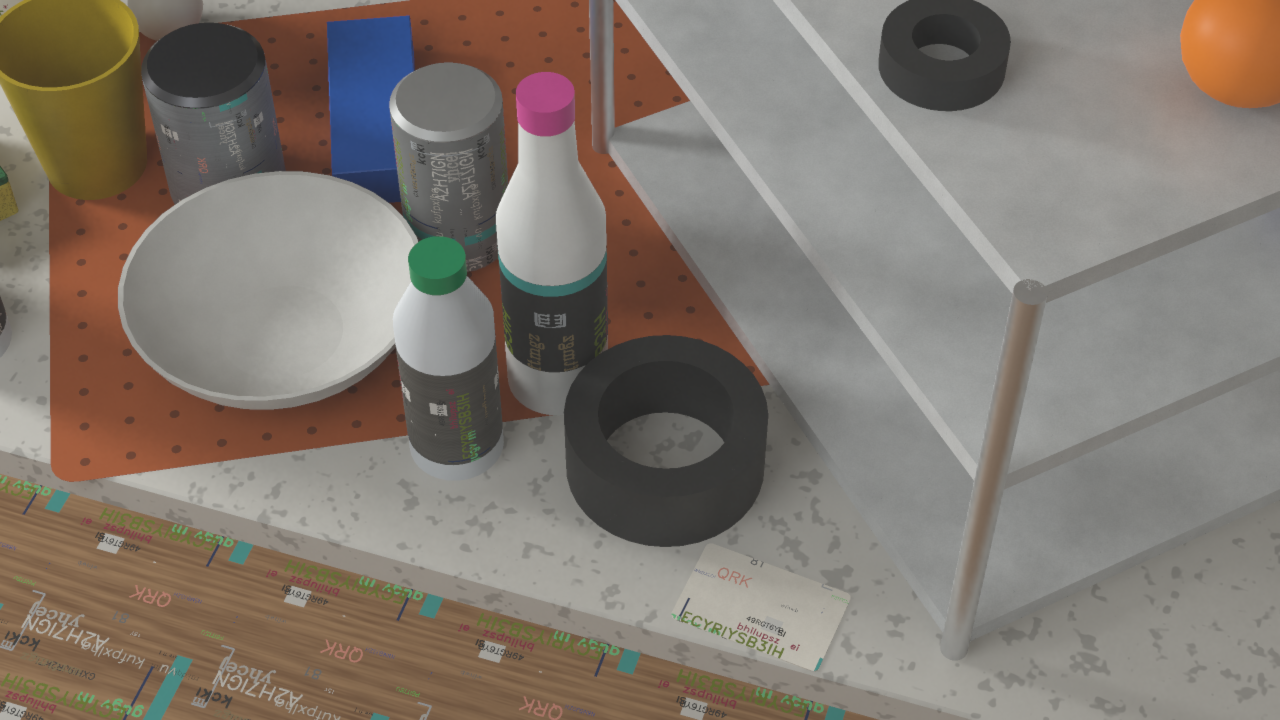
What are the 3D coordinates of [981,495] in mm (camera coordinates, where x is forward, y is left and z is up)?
(1041, -165, -65)

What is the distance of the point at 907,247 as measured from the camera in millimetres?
1139

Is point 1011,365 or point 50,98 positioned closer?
point 1011,365

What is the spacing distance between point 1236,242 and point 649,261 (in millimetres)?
367

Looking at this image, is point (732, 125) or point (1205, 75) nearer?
point (1205, 75)

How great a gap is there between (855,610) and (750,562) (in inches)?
2.53

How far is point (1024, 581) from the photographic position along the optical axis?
1.173 meters

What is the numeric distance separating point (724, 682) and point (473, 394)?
1112 mm

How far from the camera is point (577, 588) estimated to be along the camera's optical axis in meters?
1.185

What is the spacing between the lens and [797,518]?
1.215m

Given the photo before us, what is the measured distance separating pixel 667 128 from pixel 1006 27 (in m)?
0.411

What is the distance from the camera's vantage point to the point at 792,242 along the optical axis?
1331mm

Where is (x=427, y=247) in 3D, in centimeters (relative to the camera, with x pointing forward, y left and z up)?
(112.9, 11.1, 5.9)

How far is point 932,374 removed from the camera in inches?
42.70

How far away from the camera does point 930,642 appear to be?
1.163 metres

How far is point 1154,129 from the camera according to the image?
99.7 centimetres

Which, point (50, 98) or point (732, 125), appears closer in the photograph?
point (732, 125)
